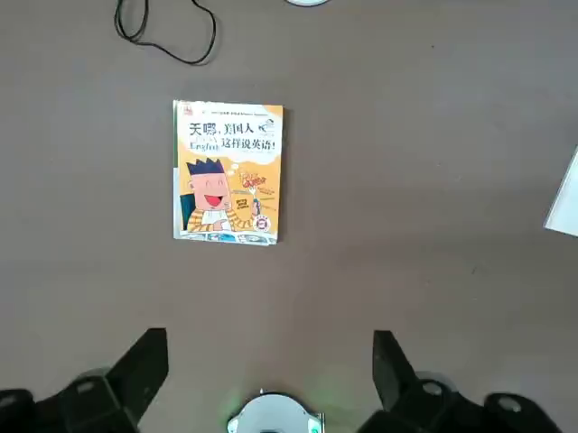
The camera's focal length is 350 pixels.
- Planning a pinch grasp on the orange book at pixel (228, 172): how wide is it (centimeters)? Digits only.
= 18.3
- Give the depth of the orange book at pixel (228, 172) relative to the camera. [centimeters] Digits only.
= 59.7
